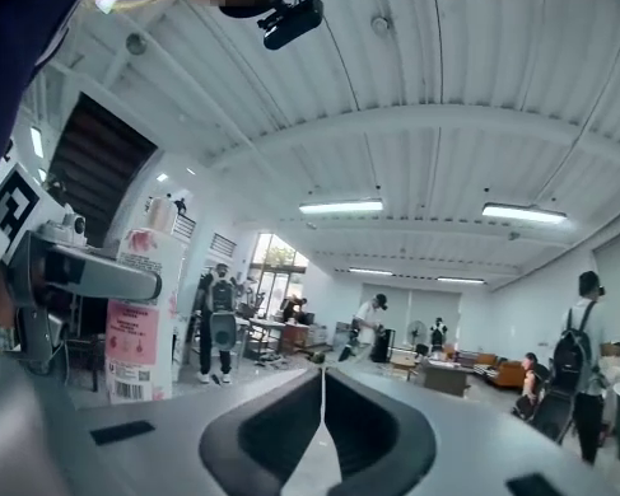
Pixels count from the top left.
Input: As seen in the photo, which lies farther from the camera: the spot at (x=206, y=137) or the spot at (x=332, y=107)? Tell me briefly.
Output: The spot at (x=206, y=137), I'd say.
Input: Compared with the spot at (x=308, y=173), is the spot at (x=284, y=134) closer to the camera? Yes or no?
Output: Yes
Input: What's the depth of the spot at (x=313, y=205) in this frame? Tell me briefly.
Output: Close to 288 cm.
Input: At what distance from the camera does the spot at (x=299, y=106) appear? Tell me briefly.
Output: 178 cm from the camera.
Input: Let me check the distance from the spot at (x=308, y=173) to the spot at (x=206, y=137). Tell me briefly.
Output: Straight line: 152 cm.
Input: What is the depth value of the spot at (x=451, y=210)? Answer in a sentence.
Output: It's 265 cm away.
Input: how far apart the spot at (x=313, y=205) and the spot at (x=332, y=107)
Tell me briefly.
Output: Approximately 140 cm.
